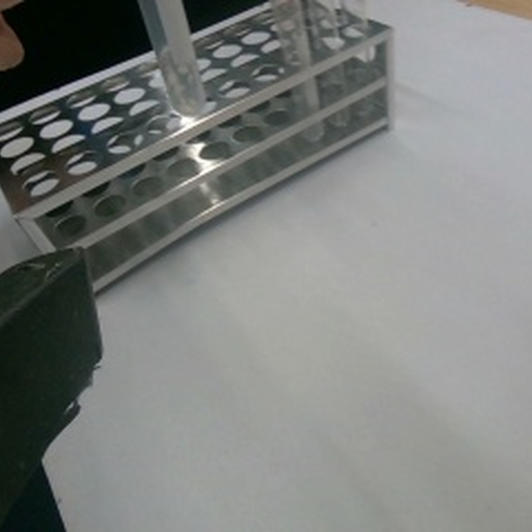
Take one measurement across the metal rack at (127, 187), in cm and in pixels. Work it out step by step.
Actual span: about 24.1 cm
Edge pixels: (17, 220), (390, 54)
Span in the image = sqrt((390 - 17)^2 + (220 - 54)^2) = 408 px
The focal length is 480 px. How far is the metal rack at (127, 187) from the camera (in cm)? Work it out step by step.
Distance from the camera = focal length * actual span / span in the image = 480 * 24.1 / 408 = 28.4 cm
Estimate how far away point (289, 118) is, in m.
0.300
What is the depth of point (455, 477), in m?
0.187
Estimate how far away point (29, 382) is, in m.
0.066
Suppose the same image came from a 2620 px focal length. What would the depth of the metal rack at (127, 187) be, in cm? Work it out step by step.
Distance from the camera = focal length * actual span / span in the image = 2620 * 24.1 / 408 = 154.8 cm
